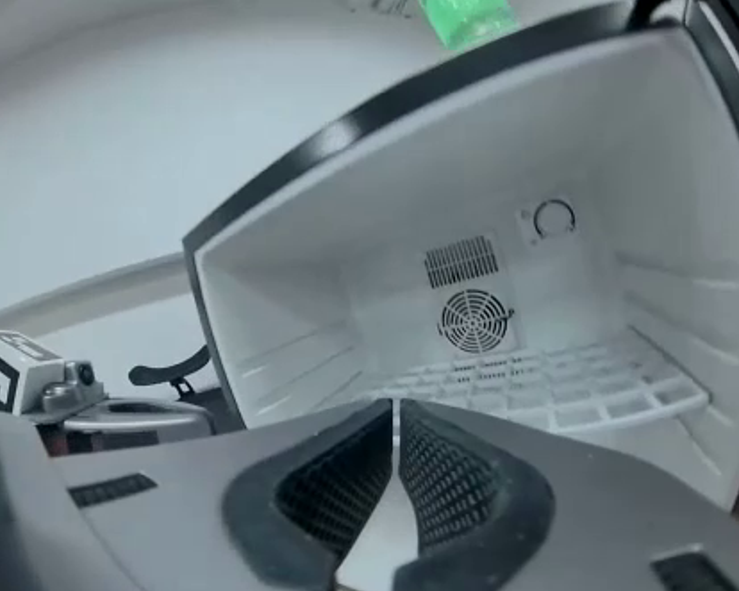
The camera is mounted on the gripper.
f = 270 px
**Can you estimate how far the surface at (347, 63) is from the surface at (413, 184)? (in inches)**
67.2 in

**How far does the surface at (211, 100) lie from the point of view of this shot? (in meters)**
1.043 m

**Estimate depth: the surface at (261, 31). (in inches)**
43.9 in

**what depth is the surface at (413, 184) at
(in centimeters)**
18.5 cm

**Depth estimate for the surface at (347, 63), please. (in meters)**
1.277 m

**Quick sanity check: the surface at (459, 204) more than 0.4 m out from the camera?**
no

